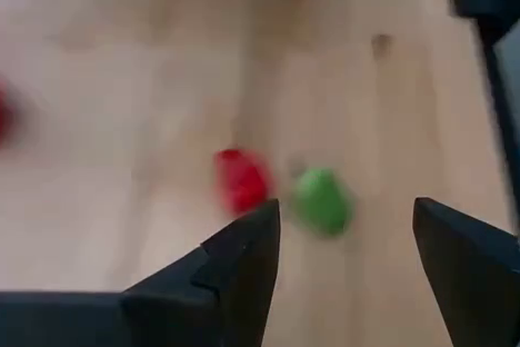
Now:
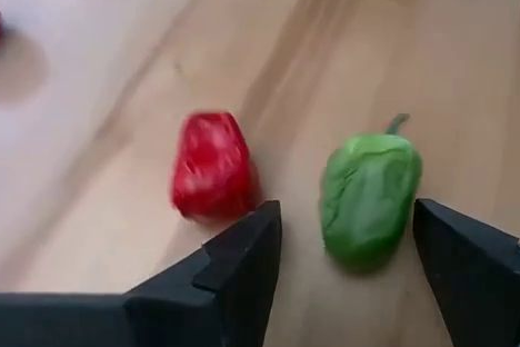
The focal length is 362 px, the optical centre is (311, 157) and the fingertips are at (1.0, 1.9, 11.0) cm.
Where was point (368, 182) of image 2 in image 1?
[322, 190]
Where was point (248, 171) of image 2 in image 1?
[261, 181]
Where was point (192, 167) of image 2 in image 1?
[236, 185]
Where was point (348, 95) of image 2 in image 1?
[293, 124]
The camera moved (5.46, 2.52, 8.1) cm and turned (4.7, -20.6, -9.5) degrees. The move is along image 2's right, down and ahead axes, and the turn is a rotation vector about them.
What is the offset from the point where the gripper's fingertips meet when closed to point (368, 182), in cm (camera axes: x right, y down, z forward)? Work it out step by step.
Same point in image 1: (322, 190)
Lens distortion: small
Corrected for the turn = (322, 190) rotated by (-4.7, 20.6, 9.5) degrees = (451, 237)
Disparity in x = 451 − 368 = 83 px
Pixels from centre = 451 − 311 = 140 px
Depth = (focal length × move right − pixels from centre × move ahead) ÷ disparity = (362 × 5.46 − 140 × 8.1) ÷ 83 = (1976.52 − 1134) ÷ 83 = 842.52 ÷ 83 = 10.2 cm
Right of the camera = (x − centre x) × depth ÷ focal length = (368 − 311) × 10.2 ÷ 362 = 1.6 cm
Down from the camera = (y − centre y) × depth ÷ focal length = (182 − 157) × 10.2 ÷ 362 = 0.7 cm
Offset = (right, down, depth) − fingertips = (1.6, 0.7, 10.2) − (1.0, 1.9, 11.0) = (0.6, -1.2, -0.8) cm
Between the fingers? maybe
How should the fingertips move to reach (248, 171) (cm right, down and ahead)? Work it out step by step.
Same point in image 1: (261, 181)
Lens distortion: small
Corrected for the turn = (261, 181) rotated by (-4.7, 20.6, 9.5) degrees = (386, 214)
Disparity in x = 386 − 248 = 138 px
Pixels from centre = 386 − 311 = 75 px
Depth = (focal length × move right − pixels from centre × move ahead) ÷ disparity = (362 × 5.46 − 75 × 8.1) ÷ 138 = (1976.52 − 607.5) ÷ 138 = 1369.02 ÷ 138 = 9.9 cm
Right of the camera = (x − centre x) × depth ÷ focal length = (248 − 311) × 9.9 ÷ 362 = -1.7 cm
Down from the camera = (y − centre y) × depth ÷ focal length = (171 − 157) × 9.9 ÷ 362 = 0.4 cm
Offset = (right, down, depth) − fingertips = (-1.7, 0.4, 9.9) − (1.0, 1.9, 11.0) = (-2.7, -1.5, -1.1) cm
Between the fingers? maybe
